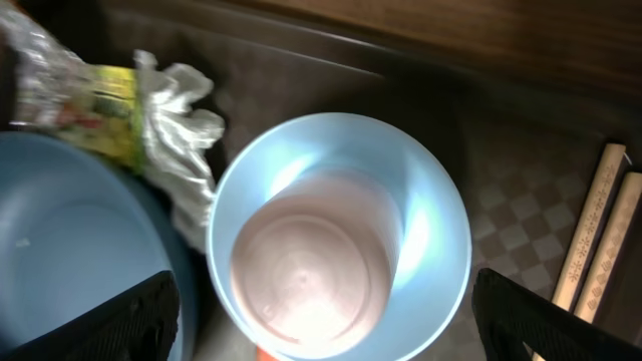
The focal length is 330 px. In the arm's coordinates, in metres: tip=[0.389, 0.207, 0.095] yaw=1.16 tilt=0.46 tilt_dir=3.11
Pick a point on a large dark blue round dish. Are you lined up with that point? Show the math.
Large dark blue round dish: at (90, 239)
Where the gripper would land: (323, 286)
Gap right in the image ≈ -0.177 m
Gap up in the image ≈ -0.009 m (measured parallel to the ground, though from here the point appears above the landing spot)
Image right, in the arm's axes = (cos(yaw), sin(yaw)) = (cos(1.16), sin(1.16)) = (0.399, 0.917)
Image up, in the arm's axes = (-sin(yaw), cos(yaw)) = (-0.917, 0.399)
Move = gap right × image right + gap up × image up = -0.177 × (0.399, 0.917) + (-0.009) × (-0.917, 0.399) = (-0.062, -0.166) m
New position = tip + move = (0.389, 0.207) + (-0.062, -0.166) = (0.327, 0.041) m
Distance to move = √((-0.062)² + (-0.166)²) = 0.177 m
Lined up (within 0.02 m)? 0.177 ≥ 0.02, so no
